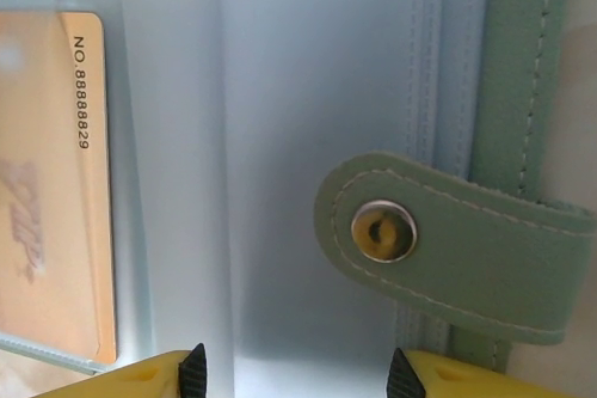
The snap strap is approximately 0.023 metres in width.
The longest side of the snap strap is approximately 0.045 metres.
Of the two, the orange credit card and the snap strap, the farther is the orange credit card.
